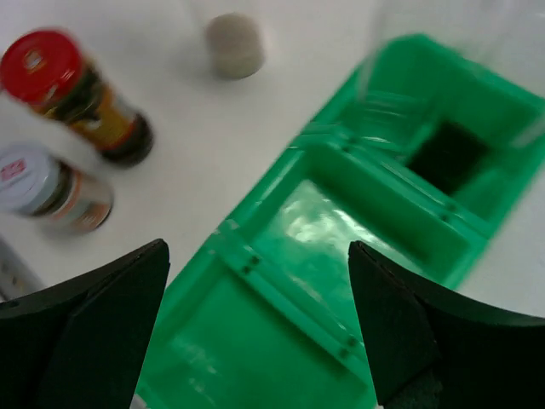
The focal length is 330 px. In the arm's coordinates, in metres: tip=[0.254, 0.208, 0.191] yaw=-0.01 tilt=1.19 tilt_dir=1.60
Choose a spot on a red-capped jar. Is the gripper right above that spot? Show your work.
Red-capped jar: at (46, 72)
Going straight down, the gripper lands at: (279, 272)
Offset right in the picture ≈ -0.166 m
Offset up in the picture ≈ 0.139 m
Picture right, in the arm's axes = (cos(yaw), sin(yaw)) = (cos(-0.01), sin(-0.01)) = (1.000, -0.010)
Picture up, in the arm's axes = (-sin(yaw), cos(yaw)) = (0.010, 1.000)
Move = offset right × picture right + offset up × picture up = -0.166 × (1.000, -0.010) + 0.139 × (0.010, 1.000) = (-0.165, 0.141) m
Target = tip + move = (0.254, 0.208) + (-0.165, 0.141) = (0.089, 0.349) m
Length of the move = √((-0.165)² + 0.141²) = 0.217 m
Lined up (within 0.02 m)? 0.217 ≥ 0.02, so no
